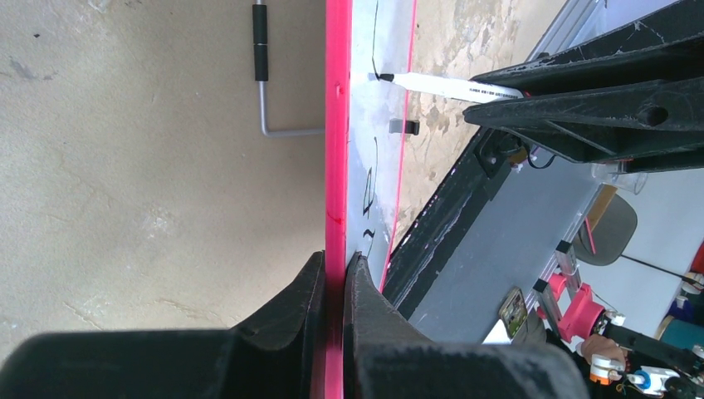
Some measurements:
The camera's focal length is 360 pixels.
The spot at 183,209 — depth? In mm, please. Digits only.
271
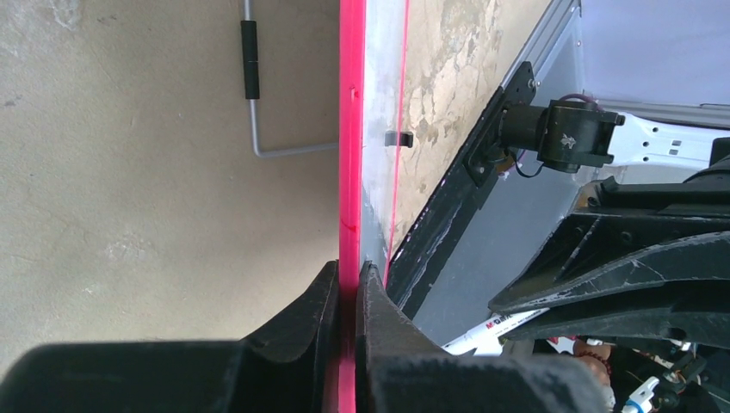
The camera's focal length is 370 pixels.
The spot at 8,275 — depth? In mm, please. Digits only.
203
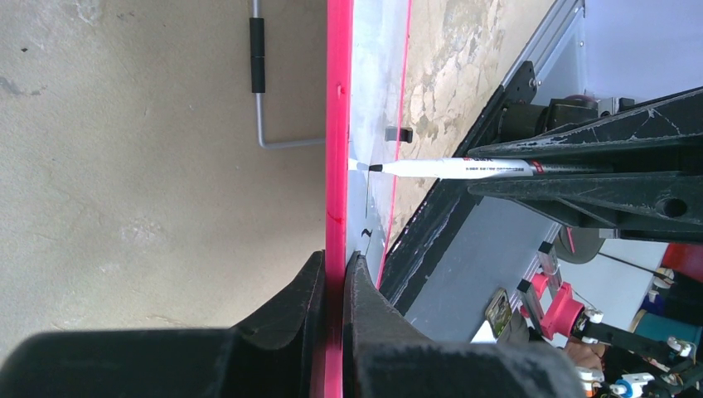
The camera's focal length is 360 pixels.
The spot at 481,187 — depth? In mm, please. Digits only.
173
